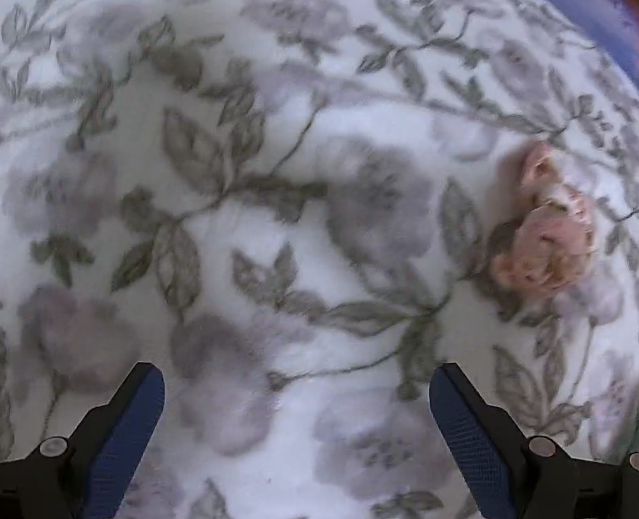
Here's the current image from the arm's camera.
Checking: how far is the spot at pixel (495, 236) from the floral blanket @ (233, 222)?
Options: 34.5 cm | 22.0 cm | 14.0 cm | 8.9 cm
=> 14.0 cm
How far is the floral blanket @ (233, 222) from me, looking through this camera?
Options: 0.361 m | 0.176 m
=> 0.176 m
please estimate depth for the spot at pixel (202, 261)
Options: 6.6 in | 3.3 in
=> 6.6 in
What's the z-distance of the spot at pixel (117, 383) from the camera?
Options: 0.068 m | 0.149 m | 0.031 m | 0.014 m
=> 0.149 m
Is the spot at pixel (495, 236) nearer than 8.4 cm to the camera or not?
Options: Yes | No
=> No
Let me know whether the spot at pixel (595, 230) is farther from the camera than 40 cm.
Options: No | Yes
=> No
